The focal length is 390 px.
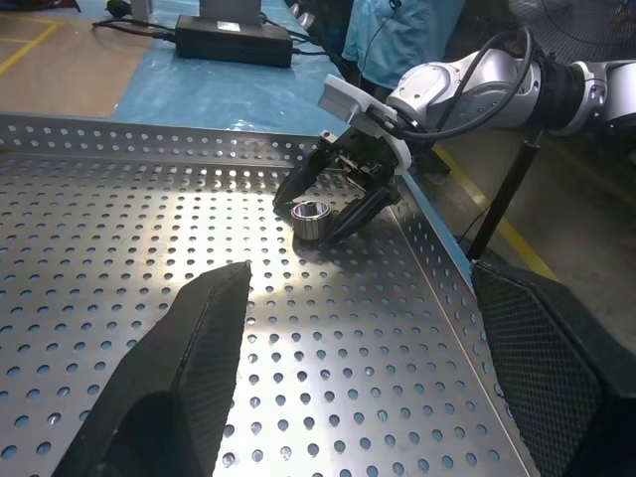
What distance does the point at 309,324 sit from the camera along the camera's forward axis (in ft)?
0.889

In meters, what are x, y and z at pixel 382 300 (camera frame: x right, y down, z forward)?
(0.048, 0.046, 0.299)

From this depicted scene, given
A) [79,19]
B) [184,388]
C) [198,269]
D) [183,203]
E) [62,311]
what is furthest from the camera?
[79,19]

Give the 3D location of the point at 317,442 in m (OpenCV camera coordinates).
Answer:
(-0.001, 0.110, 0.210)

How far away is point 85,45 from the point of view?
642mm

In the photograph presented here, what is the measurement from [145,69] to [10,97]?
19.9 centimetres

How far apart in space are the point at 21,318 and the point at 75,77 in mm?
439

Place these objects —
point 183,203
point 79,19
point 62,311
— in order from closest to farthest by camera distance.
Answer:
point 62,311 → point 183,203 → point 79,19

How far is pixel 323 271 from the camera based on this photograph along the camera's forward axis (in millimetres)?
315

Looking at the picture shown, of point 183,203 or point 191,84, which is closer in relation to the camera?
point 183,203

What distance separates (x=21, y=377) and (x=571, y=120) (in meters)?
0.473

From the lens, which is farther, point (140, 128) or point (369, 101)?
point (140, 128)

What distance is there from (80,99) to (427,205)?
17.65 inches

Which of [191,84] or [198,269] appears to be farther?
[191,84]

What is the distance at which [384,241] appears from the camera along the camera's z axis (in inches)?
13.98

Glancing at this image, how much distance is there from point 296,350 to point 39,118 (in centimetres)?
33.2

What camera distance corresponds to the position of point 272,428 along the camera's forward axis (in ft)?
0.695

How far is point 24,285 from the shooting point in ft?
0.850

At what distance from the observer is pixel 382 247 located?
34.8 centimetres

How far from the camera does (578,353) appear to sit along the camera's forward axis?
2.54 inches

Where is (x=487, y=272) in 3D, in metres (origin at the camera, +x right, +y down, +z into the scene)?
(0.041, 0.008, 0.095)

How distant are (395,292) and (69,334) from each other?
0.226m

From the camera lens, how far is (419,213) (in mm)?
350
